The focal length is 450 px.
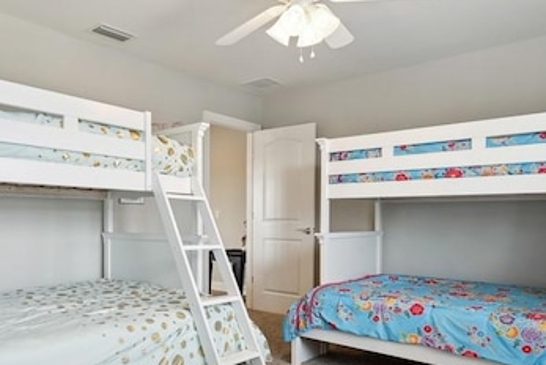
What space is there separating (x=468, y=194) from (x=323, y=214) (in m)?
0.92

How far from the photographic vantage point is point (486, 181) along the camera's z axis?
2.83 m

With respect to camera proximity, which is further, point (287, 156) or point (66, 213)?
point (287, 156)

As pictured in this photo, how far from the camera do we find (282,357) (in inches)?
127

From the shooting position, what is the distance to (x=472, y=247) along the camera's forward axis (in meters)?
3.83

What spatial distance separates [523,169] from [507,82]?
1.34 m

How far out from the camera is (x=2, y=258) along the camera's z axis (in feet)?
9.04

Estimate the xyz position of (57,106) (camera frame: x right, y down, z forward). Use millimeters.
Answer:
(-1002, -352, 2024)

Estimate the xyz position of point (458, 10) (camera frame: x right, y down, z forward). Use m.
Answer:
(1.15, -1.08, 3.18)

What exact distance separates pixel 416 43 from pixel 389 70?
628mm

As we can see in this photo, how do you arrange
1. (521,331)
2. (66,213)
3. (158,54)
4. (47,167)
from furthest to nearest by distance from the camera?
(158,54) → (66,213) → (521,331) → (47,167)

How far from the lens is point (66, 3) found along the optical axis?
2.80 meters

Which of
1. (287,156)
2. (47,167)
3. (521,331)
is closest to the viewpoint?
(47,167)

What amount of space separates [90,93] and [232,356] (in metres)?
2.29

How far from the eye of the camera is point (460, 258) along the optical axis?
3878 millimetres

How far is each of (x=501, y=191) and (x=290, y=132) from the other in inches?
90.9

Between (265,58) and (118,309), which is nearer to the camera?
(118,309)

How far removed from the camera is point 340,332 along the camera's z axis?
2.89 meters

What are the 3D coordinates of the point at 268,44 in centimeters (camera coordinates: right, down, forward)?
(-6, -105, 364)

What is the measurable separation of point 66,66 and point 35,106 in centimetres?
146

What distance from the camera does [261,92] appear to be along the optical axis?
195 inches

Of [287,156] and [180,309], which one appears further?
[287,156]

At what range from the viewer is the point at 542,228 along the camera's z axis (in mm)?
3591
